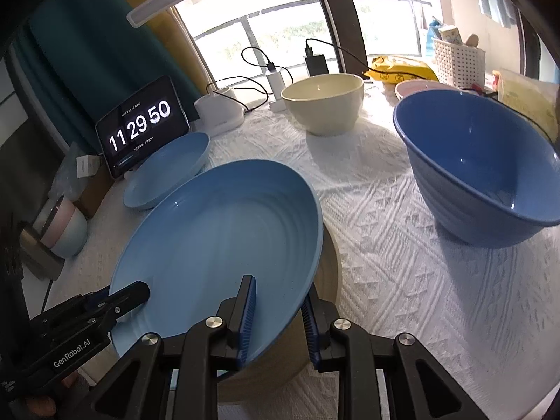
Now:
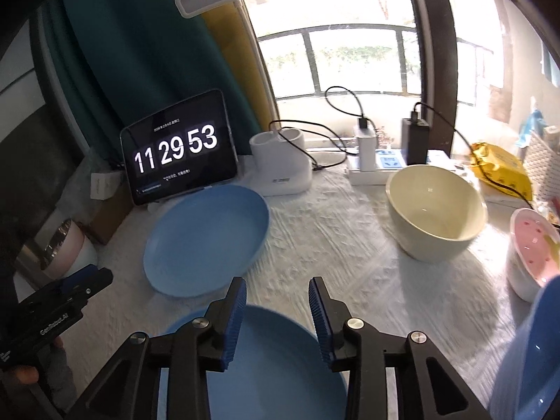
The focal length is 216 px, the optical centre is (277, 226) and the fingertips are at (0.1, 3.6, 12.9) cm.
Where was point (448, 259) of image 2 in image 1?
[349, 129]
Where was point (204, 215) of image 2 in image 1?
[166, 161]
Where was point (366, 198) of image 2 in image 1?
[283, 115]
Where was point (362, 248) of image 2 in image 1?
[278, 140]
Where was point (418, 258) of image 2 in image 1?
[320, 133]
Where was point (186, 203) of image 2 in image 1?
[152, 158]
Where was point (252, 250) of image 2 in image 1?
[195, 161]
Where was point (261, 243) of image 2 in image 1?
[202, 155]
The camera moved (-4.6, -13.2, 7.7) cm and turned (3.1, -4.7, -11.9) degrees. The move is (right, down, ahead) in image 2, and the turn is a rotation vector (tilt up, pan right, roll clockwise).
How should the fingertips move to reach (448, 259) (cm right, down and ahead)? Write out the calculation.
In image 1: (349, 129)
Lens distortion: too large to triangulate
Depth by eye ≈ 16.5 cm
Right of the camera ≈ 17.2 cm
Down from the camera ≈ 3.3 cm
Offset = (right, down, depth) - fingertips = (17.2, 3.3, 16.5) - (0.1, 3.6, 12.9) = (17.1, -0.3, 3.6) cm
Would the fingertips close on that exact spot? no
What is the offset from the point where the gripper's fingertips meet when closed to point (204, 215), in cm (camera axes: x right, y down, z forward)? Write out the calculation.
In image 1: (166, 161)
Lens distortion: too large to triangulate
Depth by eye ≈ 32.4 cm
Right of the camera ≈ -11.3 cm
Down from the camera ≈ -1.6 cm
Offset = (right, down, depth) - fingertips = (-11.3, -1.6, 32.4) - (0.1, 3.6, 12.9) = (-11.4, -5.2, 19.5) cm
Would the fingertips close on that exact spot? no
